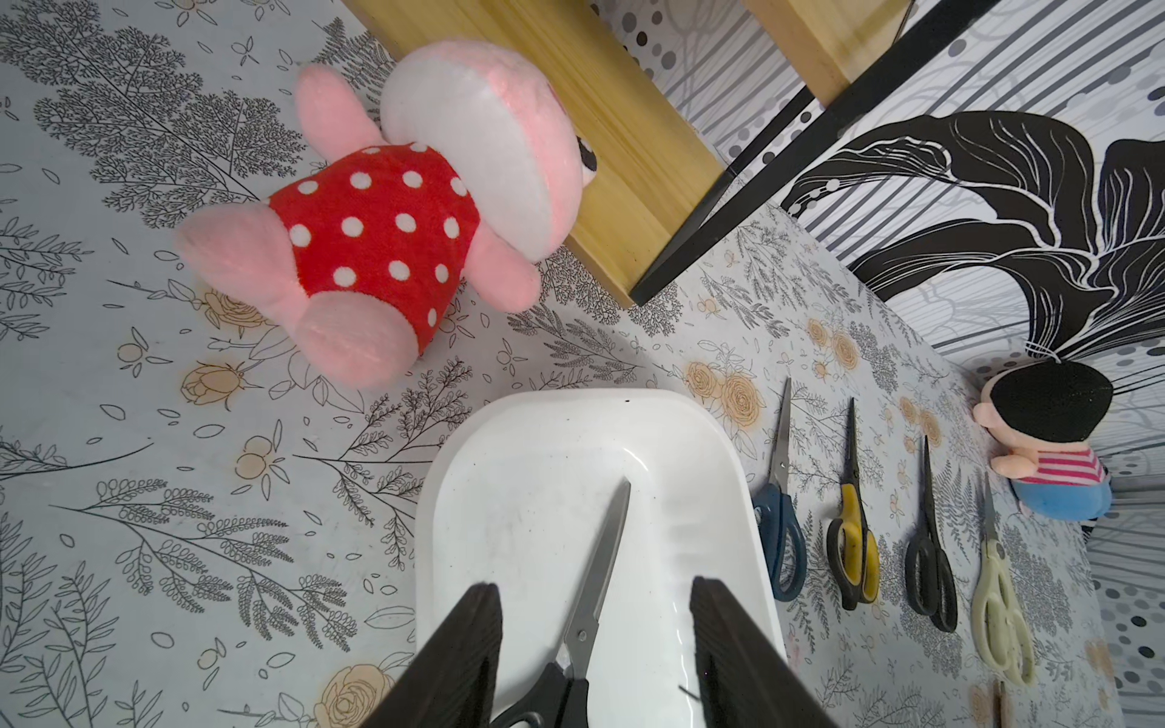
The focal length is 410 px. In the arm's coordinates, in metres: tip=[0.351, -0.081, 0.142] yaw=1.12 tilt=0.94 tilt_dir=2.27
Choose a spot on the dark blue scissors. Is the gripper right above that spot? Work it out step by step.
Dark blue scissors: pixel (774, 511)
Where the gripper would land: (464, 565)
Error right in the image: about 0.211 m
Error up in the image: about 0.026 m
Image right, in the arm's axes = (cos(yaw), sin(yaw)) = (cos(1.12), sin(1.12)) = (0.436, 0.900)
Image up, in the arm's axes = (-sin(yaw), cos(yaw)) = (-0.900, 0.436)
Move = error right * image right + error up * image up = 0.211 * (0.436, 0.900) + 0.026 * (-0.900, 0.436) = (0.069, 0.201) m
Goal = tip + move = (0.351, -0.081) + (0.069, 0.201) = (0.420, 0.120) m
Distance to move = sqrt(0.069^2 + 0.201^2) = 0.213 m
Lined up (within 0.02 m)? 0.213 >= 0.02, so no
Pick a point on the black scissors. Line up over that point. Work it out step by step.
Black scissors: pixel (552, 706)
Where the gripper would land: (464, 565)
Error right in the image: about 0.045 m
Error up in the image: about -0.058 m
Image right, in the arm's axes = (cos(yaw), sin(yaw)) = (cos(1.12), sin(1.12)) = (0.436, 0.900)
Image up, in the arm's axes = (-sin(yaw), cos(yaw)) = (-0.900, 0.436)
Move = error right * image right + error up * image up = 0.045 * (0.436, 0.900) + (-0.058) * (-0.900, 0.436) = (0.072, 0.015) m
Goal = tip + move = (0.351, -0.081) + (0.072, 0.015) = (0.423, -0.066) m
Distance to move = sqrt(0.072^2 + 0.015^2) = 0.074 m
Lined up before the move (within 0.02 m)? 0.074 >= 0.02, so no
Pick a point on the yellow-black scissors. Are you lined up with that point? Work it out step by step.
Yellow-black scissors: pixel (851, 544)
Where the gripper would land: (464, 565)
Error right in the image: about 0.296 m
Error up in the image: about 0.004 m
Image right, in the arm's axes = (cos(yaw), sin(yaw)) = (cos(1.12), sin(1.12)) = (0.436, 0.900)
Image up, in the arm's axes = (-sin(yaw), cos(yaw)) = (-0.900, 0.436)
Move = error right * image right + error up * image up = 0.296 * (0.436, 0.900) + 0.004 * (-0.900, 0.436) = (0.125, 0.268) m
Goal = tip + move = (0.351, -0.081) + (0.125, 0.268) = (0.476, 0.187) m
Distance to move = sqrt(0.125^2 + 0.268^2) = 0.296 m
Lined up (within 0.02 m)? 0.296 >= 0.02, so no
